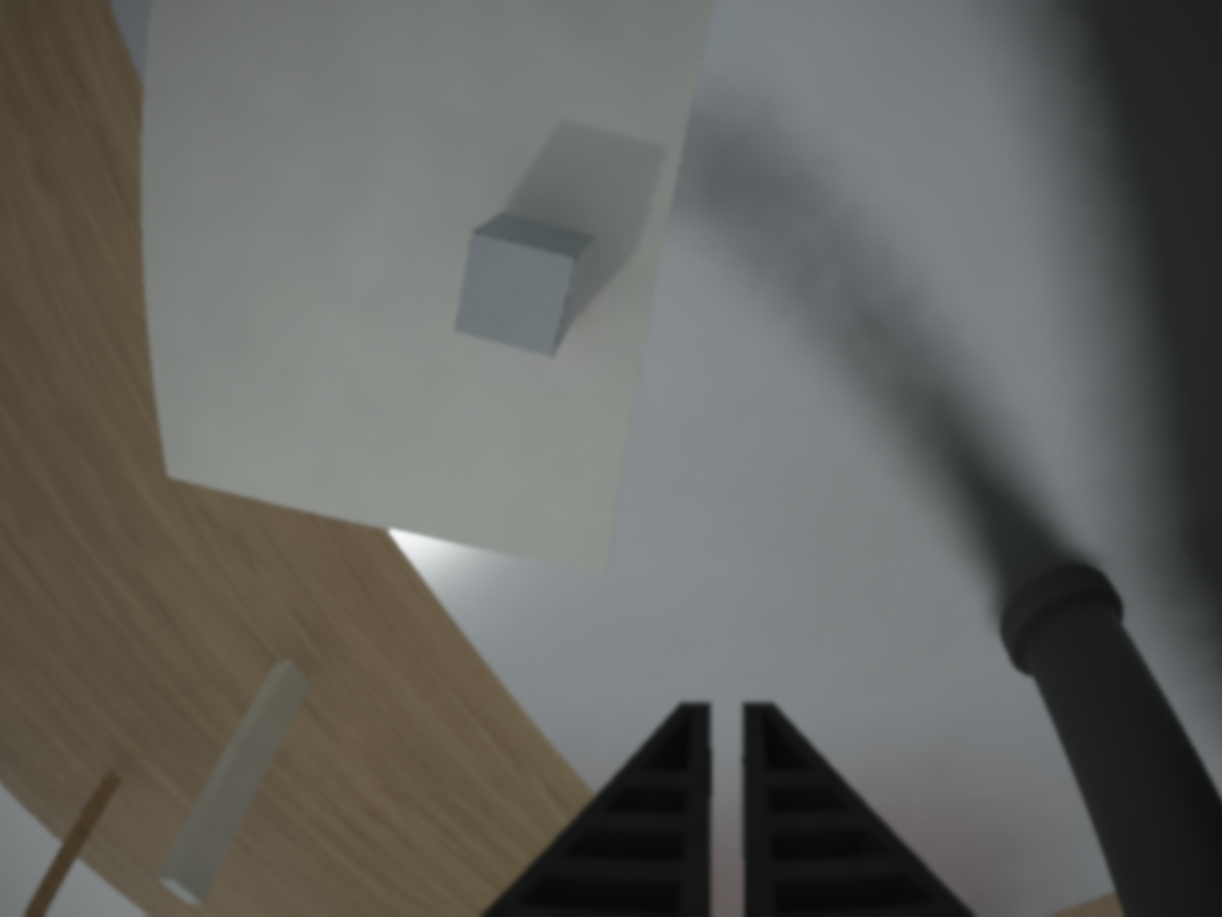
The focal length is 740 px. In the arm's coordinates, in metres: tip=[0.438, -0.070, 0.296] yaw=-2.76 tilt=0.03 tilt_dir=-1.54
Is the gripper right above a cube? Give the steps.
Cube: at (523, 284)
Spot straight below the gripper: (717, 234)
Error right in the image ≈ -0.087 m
Error up in the image ≈ -0.010 m
Image right, in the arm's axes = (cos(yaw), sin(yaw)) = (cos(-2.76), sin(-2.76)) = (-0.928, -0.372)
Image up, in the arm's axes = (-sin(yaw), cos(yaw)) = (0.372, -0.928)
Move = error right × image right + error up × image up = -0.087 × (-0.928, -0.372) + (-0.010) × (0.372, -0.928) = (0.077, 0.042) m
Target = tip + move = (0.438, -0.070) + (0.077, 0.042) = (0.515, -0.028) m
Distance to move = √(0.077² + 0.042²) = 0.088 m
Lined up (within 0.02 m)? 0.088 ≥ 0.02, so no
